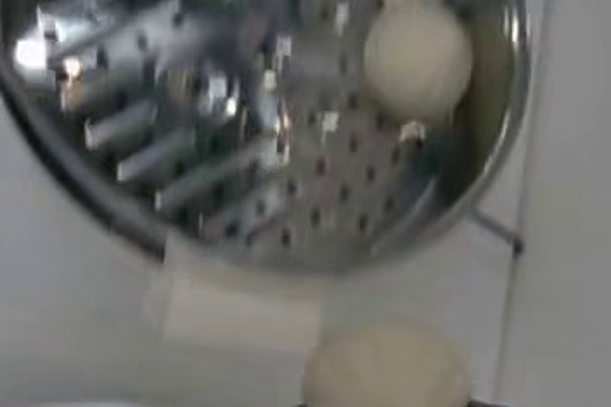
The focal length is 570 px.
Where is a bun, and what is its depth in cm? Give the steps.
Position in the image: (386, 380)
Opposite edges: (305, 397), (469, 394)
Apparent span = √((469 − 305)² + (397 − 394)²) = 164 px
Physical span ≈ 6.4 cm
Depth = focal length × physical span / apparent span = 570 × 6.4 / 164 = 22.2 cm
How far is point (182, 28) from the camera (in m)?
0.331
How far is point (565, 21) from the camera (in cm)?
63.3
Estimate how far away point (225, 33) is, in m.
0.342
